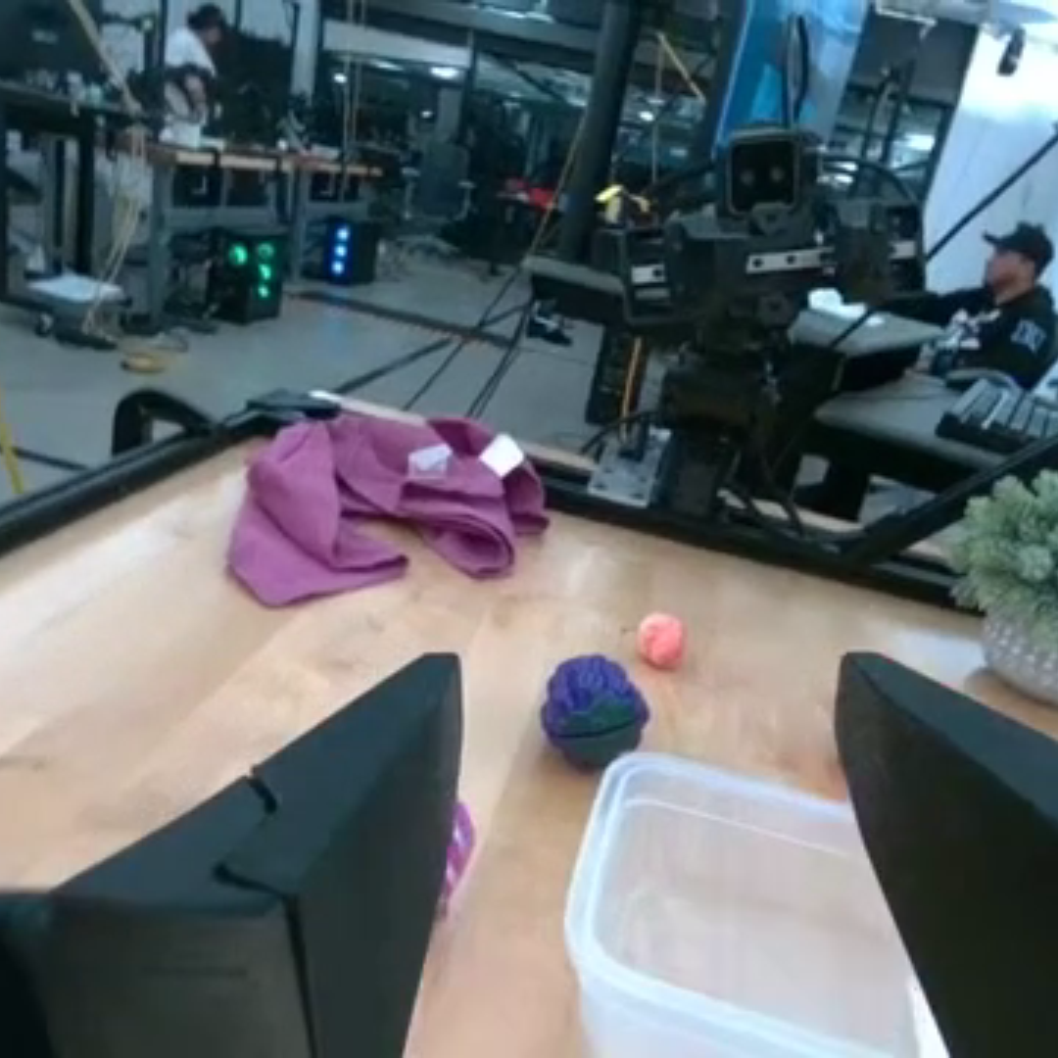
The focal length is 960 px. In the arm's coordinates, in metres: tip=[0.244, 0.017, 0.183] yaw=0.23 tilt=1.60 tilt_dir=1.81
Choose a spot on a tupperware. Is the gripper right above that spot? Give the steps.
Tupperware: at (756, 900)
Where the gripper would land: below the picture
Error right in the picture ≈ 0.103 m
Error up in the picture ≈ 0.214 m
Picture right, in the arm's axes = (cos(yaw), sin(yaw)) = (cos(0.23), sin(0.23)) = (0.974, 0.228)
Picture up, in the arm's axes = (-sin(yaw), cos(yaw)) = (-0.228, 0.974)
Move = error right * picture right + error up * picture up = 0.103 * (0.974, 0.228) + 0.214 * (-0.228, 0.974) = (0.052, 0.232) m
New position = tip + move = (0.244, 0.017) + (0.052, 0.232) = (0.296, 0.249) m
Distance to move = sqrt(0.052^2 + 0.232^2) = 0.238 m
Lined up (within 0.02 m)? 0.238 >= 0.02, so no
